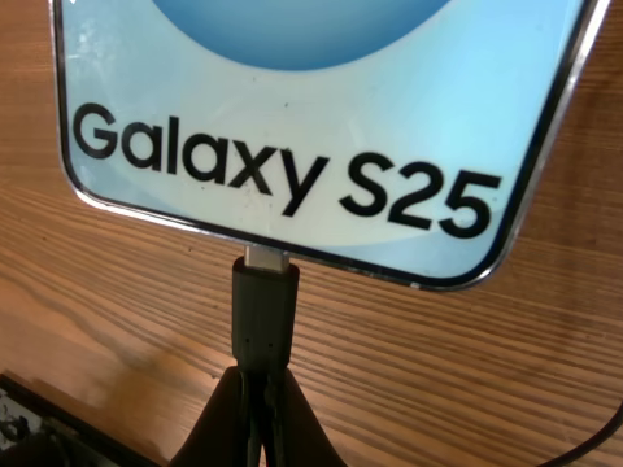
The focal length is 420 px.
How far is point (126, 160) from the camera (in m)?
0.07
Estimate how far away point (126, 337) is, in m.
0.41
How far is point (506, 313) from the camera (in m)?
0.25
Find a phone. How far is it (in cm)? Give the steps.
Pixel: (319, 129)
Opposite edges: (61, 144), (550, 144)
Size in the image = 550 - 61 = 489 px
Physical size: about 7.2 cm
Distance from the camera = focal length * physical size / size in the image = 420 * 7.2 / 489 = 6.2 cm
